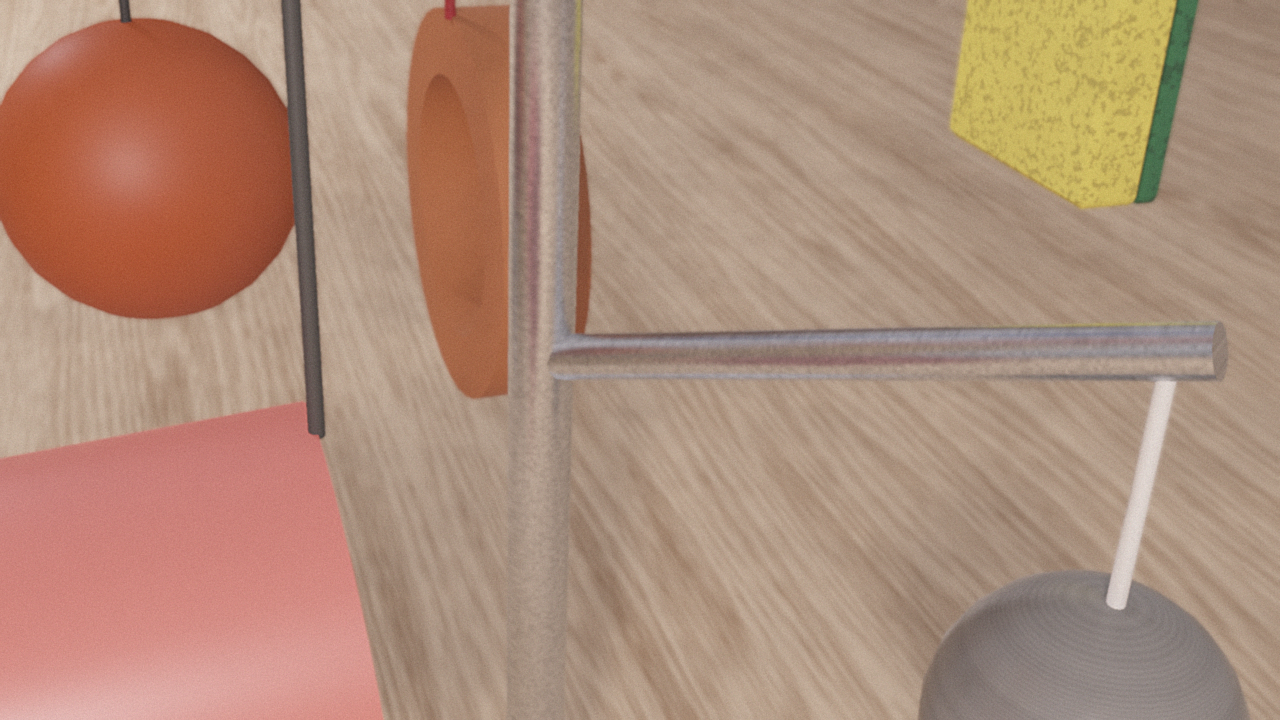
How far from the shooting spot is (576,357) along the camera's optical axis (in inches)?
13.31

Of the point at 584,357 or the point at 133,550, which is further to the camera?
the point at 584,357

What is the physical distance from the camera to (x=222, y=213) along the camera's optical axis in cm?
30.5

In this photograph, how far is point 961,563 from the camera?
65.5 cm

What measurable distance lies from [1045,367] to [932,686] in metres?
0.073

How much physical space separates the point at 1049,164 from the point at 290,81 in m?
0.241

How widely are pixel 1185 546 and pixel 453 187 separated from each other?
15.89 inches

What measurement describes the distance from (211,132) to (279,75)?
1.082 meters

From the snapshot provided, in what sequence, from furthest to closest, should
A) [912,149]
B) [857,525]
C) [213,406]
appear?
[912,149]
[213,406]
[857,525]

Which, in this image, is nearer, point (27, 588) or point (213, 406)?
point (27, 588)

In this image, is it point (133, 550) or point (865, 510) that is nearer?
point (133, 550)

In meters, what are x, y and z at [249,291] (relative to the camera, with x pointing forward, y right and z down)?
(0.892, -0.239, -0.042)

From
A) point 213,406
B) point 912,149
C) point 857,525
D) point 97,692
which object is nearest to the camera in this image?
point 97,692

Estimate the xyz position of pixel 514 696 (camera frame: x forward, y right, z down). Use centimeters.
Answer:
(38.9, -3.3, 9.0)

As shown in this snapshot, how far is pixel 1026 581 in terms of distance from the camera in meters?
0.303

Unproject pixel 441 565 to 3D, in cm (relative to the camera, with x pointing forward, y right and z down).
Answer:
(63.5, -8.6, 9.0)

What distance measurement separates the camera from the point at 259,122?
312mm

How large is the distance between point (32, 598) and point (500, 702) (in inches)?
14.25

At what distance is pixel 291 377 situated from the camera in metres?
0.791

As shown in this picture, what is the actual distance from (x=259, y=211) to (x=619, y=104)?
100.5 centimetres

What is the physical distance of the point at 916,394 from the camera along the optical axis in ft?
2.640

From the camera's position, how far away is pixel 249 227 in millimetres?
312

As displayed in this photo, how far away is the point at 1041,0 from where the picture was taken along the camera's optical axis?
1.261 ft
